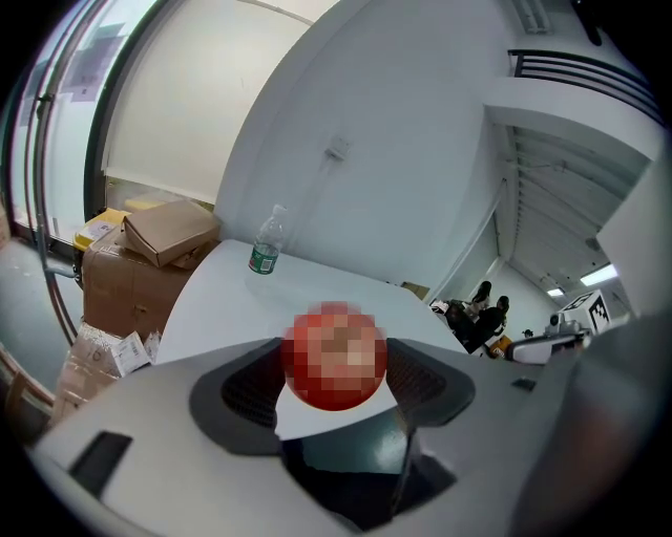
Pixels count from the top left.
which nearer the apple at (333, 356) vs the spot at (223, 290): apple at (333, 356)
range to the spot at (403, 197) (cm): 81.2
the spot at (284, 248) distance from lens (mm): 699
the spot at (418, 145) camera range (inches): 25.9
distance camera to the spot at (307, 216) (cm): 66.3
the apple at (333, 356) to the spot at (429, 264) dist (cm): 154.3
